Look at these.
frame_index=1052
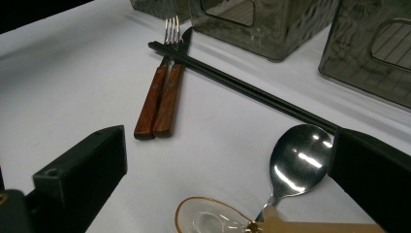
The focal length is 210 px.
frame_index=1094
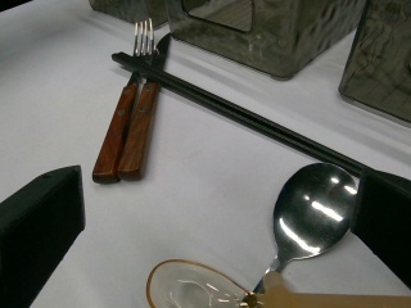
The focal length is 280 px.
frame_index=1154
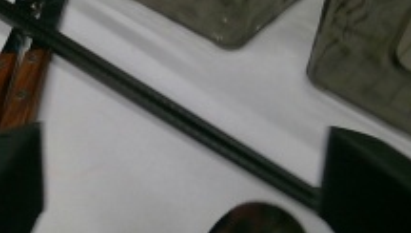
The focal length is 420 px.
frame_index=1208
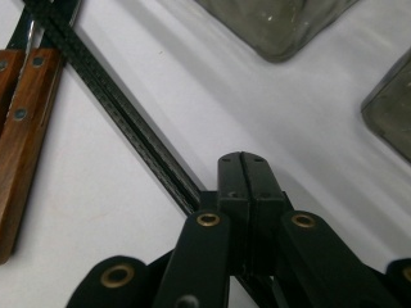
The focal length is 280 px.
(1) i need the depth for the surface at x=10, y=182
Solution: 11.2 centimeters
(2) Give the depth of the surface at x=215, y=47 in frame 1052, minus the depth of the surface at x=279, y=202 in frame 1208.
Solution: 19.6 centimeters
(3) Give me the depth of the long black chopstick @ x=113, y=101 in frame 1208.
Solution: 12.6 centimeters
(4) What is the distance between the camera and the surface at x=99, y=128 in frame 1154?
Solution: 19.8 centimeters
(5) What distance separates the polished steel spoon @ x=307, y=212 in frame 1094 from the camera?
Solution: 14.0 centimeters
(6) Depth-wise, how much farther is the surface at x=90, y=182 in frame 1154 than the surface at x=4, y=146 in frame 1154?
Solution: 10.2 centimeters
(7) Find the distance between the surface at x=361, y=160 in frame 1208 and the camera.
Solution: 10.9 centimeters
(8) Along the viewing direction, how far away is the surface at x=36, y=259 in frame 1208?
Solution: 11.2 centimeters
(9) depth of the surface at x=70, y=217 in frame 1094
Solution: 7.7 centimeters
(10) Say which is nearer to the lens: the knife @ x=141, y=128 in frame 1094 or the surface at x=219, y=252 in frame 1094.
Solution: The surface at x=219, y=252 in frame 1094
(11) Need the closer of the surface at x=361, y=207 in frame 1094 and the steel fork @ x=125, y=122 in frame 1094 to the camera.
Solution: The surface at x=361, y=207 in frame 1094
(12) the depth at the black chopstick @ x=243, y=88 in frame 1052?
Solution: 20.1 centimeters
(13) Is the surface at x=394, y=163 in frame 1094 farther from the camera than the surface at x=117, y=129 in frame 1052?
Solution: Yes
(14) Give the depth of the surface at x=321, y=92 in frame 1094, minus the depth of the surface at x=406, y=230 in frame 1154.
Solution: 13.7 centimeters
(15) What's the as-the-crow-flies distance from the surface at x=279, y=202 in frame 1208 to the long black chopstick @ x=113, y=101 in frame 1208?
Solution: 8.9 centimeters
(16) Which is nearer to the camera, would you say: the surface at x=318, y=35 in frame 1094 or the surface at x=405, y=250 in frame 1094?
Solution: The surface at x=405, y=250 in frame 1094
